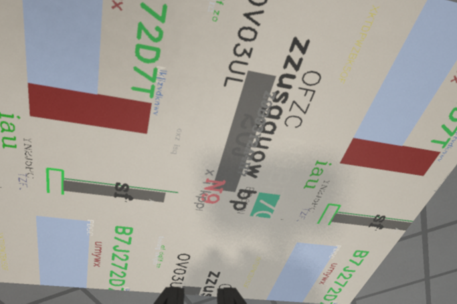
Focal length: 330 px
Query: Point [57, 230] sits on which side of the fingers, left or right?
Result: Left
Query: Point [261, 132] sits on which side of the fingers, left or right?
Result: Right
